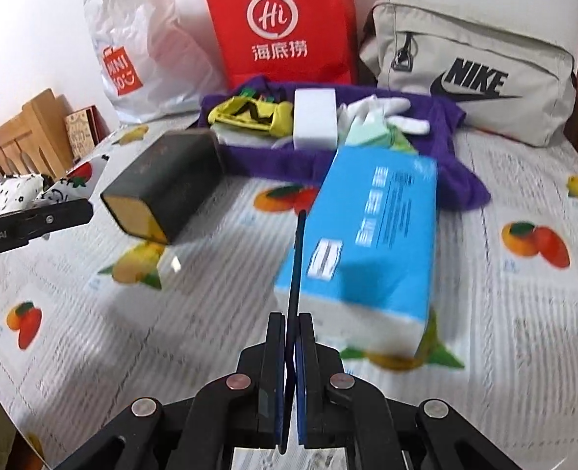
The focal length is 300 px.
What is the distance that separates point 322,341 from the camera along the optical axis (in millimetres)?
198

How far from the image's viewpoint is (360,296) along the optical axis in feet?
0.504

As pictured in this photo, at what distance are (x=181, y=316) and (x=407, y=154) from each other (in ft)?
0.743

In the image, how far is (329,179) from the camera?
0.226 meters

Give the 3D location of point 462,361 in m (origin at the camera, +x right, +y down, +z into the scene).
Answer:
(0.117, 0.084, 0.166)

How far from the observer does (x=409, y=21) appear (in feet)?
1.095

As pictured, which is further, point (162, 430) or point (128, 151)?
point (128, 151)

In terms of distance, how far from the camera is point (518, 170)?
0.960 feet

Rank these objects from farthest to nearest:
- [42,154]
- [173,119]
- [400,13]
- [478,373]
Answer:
[42,154] > [173,119] > [400,13] > [478,373]

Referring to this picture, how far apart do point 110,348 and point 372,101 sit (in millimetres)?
396

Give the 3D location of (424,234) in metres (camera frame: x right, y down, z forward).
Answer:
(0.083, -0.001, 0.173)

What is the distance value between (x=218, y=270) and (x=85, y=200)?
0.411ft

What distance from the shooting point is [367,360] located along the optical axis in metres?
0.180

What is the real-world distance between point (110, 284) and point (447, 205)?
13.17 inches

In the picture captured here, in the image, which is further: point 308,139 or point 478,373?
point 308,139

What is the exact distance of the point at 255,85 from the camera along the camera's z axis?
0.459 m

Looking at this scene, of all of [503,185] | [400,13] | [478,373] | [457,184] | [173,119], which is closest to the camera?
[478,373]

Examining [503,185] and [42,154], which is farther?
[42,154]

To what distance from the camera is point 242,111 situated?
0.389 metres

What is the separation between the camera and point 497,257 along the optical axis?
0.217 metres

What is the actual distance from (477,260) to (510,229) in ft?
0.203

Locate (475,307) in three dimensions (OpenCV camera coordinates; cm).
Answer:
(14.0, 5.3, 19.1)

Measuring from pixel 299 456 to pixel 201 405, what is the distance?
0.396 ft
